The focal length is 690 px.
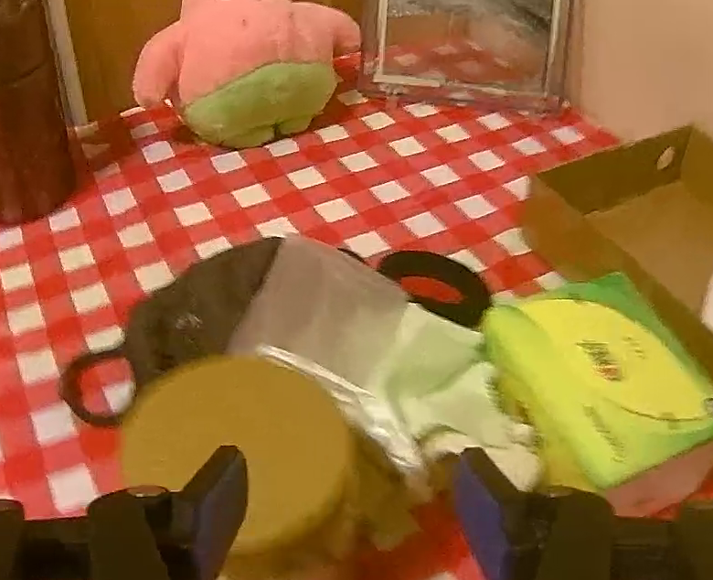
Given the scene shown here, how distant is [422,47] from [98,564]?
69.0cm

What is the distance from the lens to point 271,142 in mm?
663

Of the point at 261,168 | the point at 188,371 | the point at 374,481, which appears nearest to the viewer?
the point at 188,371

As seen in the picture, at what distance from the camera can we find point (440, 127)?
27.07 inches

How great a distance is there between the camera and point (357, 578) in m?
0.35

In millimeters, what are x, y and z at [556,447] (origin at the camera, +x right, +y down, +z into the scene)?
(104, 82, 339)

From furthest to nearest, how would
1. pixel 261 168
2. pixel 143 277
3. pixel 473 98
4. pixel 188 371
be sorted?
pixel 473 98
pixel 261 168
pixel 143 277
pixel 188 371

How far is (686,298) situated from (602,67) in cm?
30.7

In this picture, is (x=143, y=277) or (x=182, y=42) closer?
(x=143, y=277)

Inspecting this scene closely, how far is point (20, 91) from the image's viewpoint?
513mm

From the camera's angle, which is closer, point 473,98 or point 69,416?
point 69,416

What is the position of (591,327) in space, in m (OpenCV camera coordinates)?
(0.134, 0.021, 0.372)

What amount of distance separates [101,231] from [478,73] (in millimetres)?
417

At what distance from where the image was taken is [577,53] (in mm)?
711

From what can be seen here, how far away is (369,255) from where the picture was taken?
54.5 centimetres

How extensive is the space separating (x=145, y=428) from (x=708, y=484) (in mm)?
340

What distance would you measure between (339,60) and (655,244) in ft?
1.36

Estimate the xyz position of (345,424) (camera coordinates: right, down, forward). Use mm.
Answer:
(-4, 53, 269)

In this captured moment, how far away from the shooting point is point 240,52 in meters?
0.59

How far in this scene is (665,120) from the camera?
628 millimetres

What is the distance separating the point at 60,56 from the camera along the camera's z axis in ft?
2.13

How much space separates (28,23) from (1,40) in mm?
29
